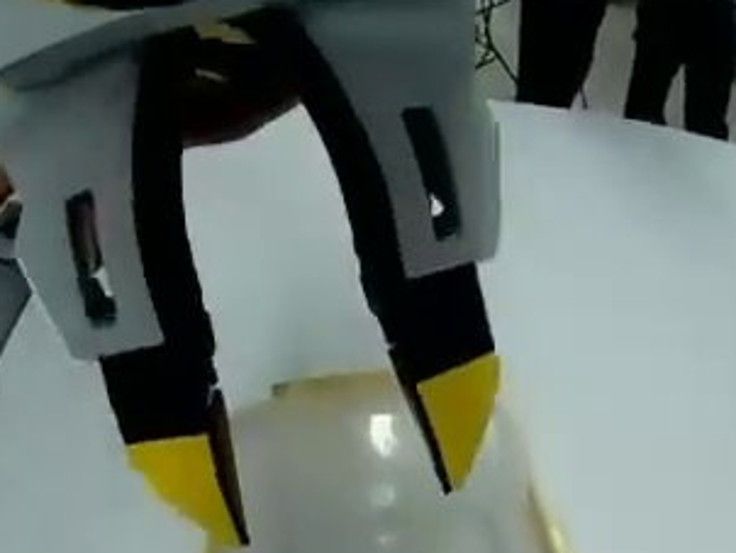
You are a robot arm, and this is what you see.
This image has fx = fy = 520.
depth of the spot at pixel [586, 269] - 0.340 m
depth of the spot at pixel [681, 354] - 0.279 m
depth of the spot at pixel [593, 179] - 0.439 m
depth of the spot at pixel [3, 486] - 0.233 m
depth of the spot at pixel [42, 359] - 0.309 m
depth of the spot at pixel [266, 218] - 0.399 m
